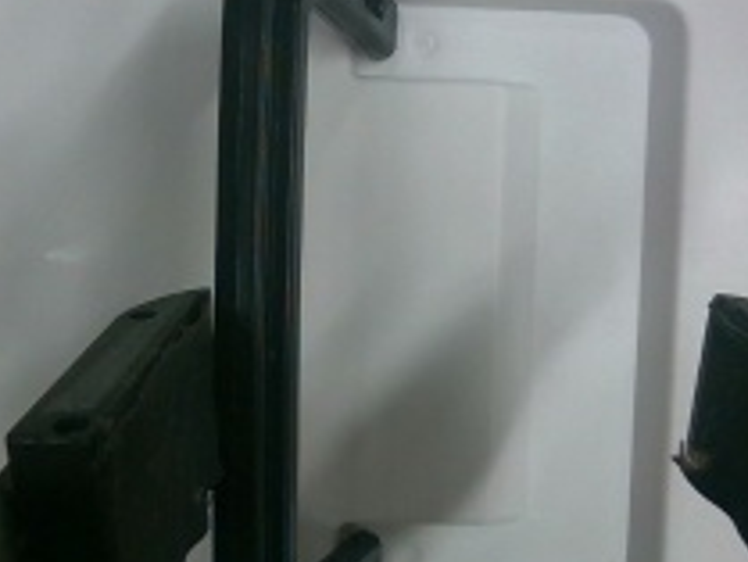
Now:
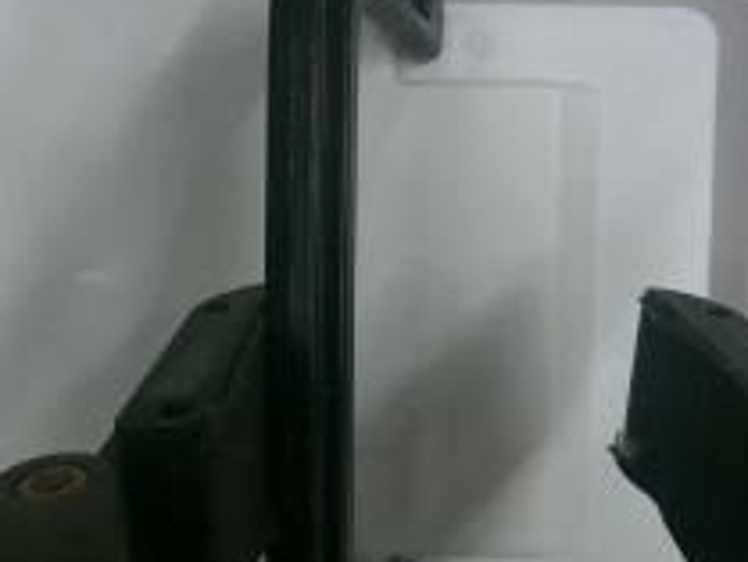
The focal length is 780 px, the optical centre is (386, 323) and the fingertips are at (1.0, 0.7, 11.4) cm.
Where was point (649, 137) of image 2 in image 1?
[588, 134]
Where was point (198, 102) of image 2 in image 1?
[157, 94]
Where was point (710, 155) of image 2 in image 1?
[643, 152]
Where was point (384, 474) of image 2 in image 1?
[334, 448]
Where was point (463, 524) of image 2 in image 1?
[412, 495]
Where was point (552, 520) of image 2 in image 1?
[497, 491]
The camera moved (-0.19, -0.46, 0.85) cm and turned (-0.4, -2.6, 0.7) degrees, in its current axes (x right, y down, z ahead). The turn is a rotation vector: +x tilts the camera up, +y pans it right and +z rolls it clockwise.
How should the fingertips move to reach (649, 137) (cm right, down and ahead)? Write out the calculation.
Same point in image 1: (588, 134)
Lens distortion: small
Without the rotation = (588, 134) rotated by (0.4, 2.6, -0.7) degrees = (624, 123)
Shift in x = 624 - 649 = -25 px
Pixels from centre = 624 - 386 = 238 px
Depth = (focal length * move right - pixels from centre * move ahead) / shift = (780 * (-0.19) - 238 * 0.85) / (-25) = (-148.2 - 202.3) / (-25) = -350.5 / (-25) = 14.0 cm
Right of the camera = (x - centre x) * depth / focal length = (649 - 386) * 14.0 / 780 = 4.7 cm
Down from the camera = (y - centre y) * depth / focal length = (137 - 323) * 14.0 / 780 = -3.3 cm
From the fingertips = (right, down, depth) - fingertips = (4.7, -3.3, 14.0) - (1.0, 0.7, 11.4) = (3.7, -4.0, 2.6) cm
Between the fingers? no
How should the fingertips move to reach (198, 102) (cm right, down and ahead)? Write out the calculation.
Same point in image 1: (157, 94)
Lens distortion: small
Without the rotation = (157, 94) rotated by (0.4, 2.6, -0.7) degrees = (192, 93)
Shift in y = 93 - 102 = -9 px, too small to triangulate
Estimated depth ≈ 13.8 cm
Right of the camera = (x - centre x) * depth / focal length = (198 - 386) * 13.8 / 780 = -3.3 cm
Down from the camera = (y - centre y) * depth / focal length = (102 - 323) * 13.8 / 780 = -3.9 cm
From the fingertips = (right, down, depth) - fingertips = (-3.3, -3.9, 13.8) - (1.0, 0.7, 11.4) = (-4.3, -4.6, 2.4) cm
Between the fingers? no
